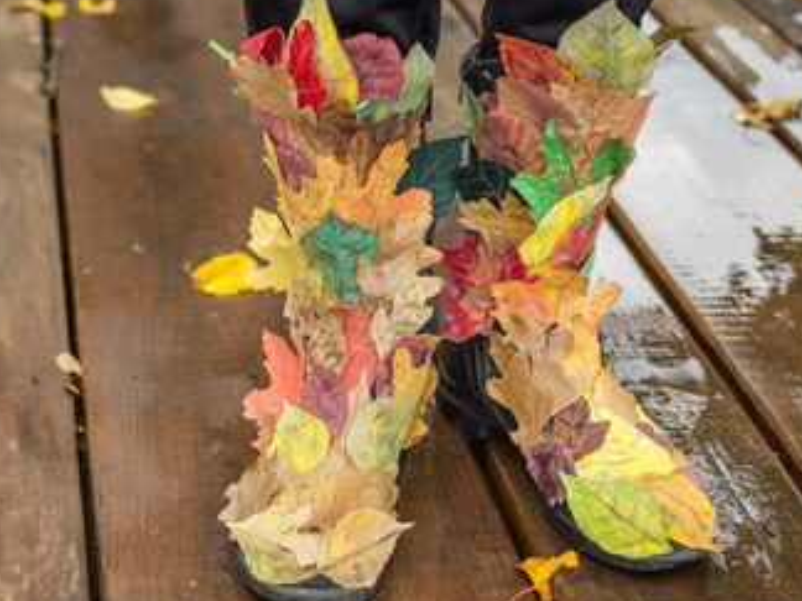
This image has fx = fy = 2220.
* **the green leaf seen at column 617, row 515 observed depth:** 4.4 feet.
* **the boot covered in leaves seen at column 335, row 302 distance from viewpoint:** 4.4 feet.
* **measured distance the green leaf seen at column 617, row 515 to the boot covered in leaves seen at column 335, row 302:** 0.7 feet.
